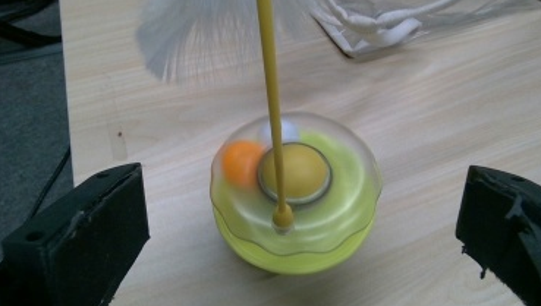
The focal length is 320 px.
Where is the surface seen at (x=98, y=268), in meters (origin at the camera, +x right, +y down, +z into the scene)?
(-0.037, 0.025, 0.069)

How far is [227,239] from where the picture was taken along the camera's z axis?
15.1cm

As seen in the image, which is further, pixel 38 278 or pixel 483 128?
pixel 483 128

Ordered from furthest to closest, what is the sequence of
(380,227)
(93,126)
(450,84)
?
(450,84)
(93,126)
(380,227)

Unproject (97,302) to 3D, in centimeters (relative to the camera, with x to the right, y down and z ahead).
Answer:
(-3.7, 3.2, 6.8)

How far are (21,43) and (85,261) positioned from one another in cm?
144.4

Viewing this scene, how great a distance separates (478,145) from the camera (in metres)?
0.241

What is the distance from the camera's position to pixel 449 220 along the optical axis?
0.686 feet

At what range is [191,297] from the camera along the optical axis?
0.181 meters

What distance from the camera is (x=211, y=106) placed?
0.834 feet

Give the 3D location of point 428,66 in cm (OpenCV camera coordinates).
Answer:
(14.2, -7.7, 28.4)

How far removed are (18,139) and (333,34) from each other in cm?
108.1

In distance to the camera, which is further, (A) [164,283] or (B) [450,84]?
(B) [450,84]

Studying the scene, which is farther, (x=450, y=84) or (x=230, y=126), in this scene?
(x=450, y=84)

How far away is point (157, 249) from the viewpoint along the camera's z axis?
0.195 meters

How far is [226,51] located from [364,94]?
126 millimetres

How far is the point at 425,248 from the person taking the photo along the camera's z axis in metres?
0.199

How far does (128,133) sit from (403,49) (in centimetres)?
25.0

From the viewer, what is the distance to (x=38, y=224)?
0.061m

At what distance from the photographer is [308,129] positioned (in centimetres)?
17.1

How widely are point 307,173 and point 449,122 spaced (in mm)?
162

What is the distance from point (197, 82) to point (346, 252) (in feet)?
0.617

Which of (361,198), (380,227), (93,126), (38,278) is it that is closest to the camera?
(38,278)
